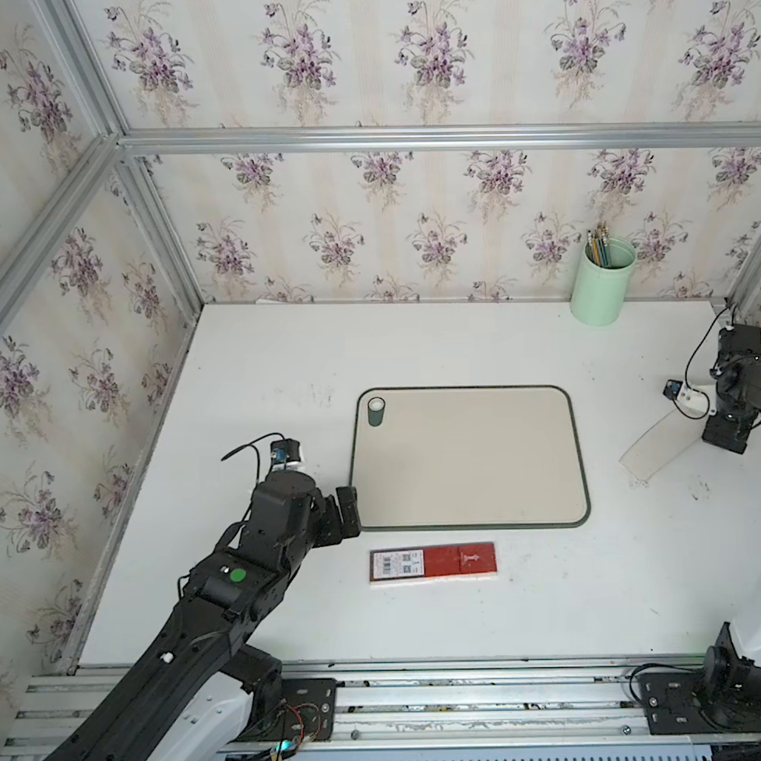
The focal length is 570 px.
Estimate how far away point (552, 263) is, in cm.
120.8
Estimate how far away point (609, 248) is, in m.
1.130
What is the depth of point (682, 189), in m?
1.086
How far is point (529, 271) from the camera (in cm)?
122.4
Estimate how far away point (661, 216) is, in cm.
113.2
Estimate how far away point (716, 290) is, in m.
1.270
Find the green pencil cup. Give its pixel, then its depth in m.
(598, 296), 1.144 m
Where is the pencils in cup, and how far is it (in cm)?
(597, 248), 111.0 cm
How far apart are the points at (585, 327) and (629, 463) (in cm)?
32.4
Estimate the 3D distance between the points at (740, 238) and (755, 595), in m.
0.777
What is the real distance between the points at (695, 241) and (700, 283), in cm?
12.1
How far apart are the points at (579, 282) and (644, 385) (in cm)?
24.2
